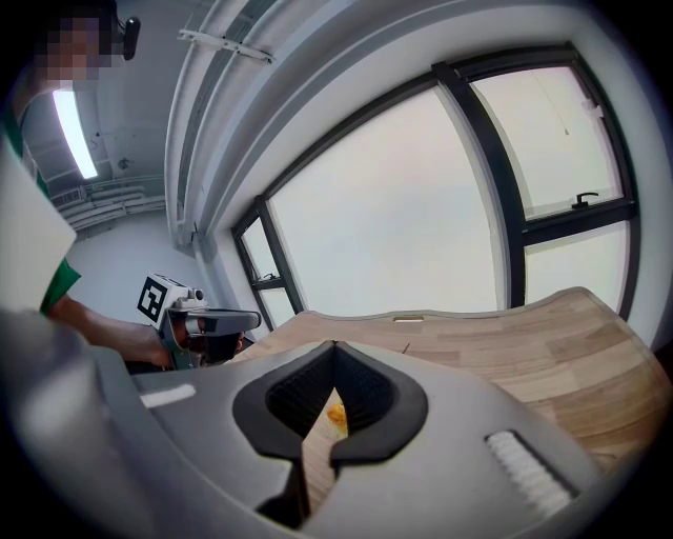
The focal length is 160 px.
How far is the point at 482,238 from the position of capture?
606 millimetres

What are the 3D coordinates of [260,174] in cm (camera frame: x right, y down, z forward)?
(-59.5, -69.4, 108.2)

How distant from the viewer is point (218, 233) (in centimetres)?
185.6

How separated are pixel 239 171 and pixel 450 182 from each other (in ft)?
4.855

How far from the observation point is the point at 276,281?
172.0cm

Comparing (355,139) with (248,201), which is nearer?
(355,139)

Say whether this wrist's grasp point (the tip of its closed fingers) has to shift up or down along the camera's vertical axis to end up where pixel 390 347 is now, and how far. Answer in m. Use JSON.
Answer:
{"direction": "down", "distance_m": 0.209}

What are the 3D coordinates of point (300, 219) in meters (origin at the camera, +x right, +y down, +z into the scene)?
(-0.304, -0.366, 1.296)

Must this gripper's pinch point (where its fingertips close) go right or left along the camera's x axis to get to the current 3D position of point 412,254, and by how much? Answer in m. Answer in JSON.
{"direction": "right", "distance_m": 0.439}

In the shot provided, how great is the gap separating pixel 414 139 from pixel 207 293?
3.464 m

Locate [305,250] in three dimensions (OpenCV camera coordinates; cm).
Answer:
(-26.8, -11.2, 136.5)

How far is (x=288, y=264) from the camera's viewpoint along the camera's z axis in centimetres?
152.7

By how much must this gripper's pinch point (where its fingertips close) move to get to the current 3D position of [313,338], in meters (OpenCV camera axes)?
(-0.088, 0.270, 0.529)

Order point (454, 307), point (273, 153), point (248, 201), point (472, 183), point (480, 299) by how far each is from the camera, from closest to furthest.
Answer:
point (472, 183), point (480, 299), point (454, 307), point (273, 153), point (248, 201)

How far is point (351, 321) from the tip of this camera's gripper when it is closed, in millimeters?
616

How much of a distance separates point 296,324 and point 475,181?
1.165m

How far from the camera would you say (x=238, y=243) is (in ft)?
6.618

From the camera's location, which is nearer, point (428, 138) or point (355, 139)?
point (428, 138)

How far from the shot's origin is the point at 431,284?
0.824m

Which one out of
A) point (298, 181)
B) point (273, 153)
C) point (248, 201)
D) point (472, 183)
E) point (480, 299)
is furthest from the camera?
point (248, 201)

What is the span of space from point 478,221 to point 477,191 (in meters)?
0.145

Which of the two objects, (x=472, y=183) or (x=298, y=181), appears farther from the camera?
(x=298, y=181)

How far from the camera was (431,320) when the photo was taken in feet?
1.582

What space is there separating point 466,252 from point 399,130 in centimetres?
73.0

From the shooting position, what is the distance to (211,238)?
6.420ft

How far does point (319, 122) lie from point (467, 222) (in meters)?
0.973

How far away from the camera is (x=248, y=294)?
80.46 inches
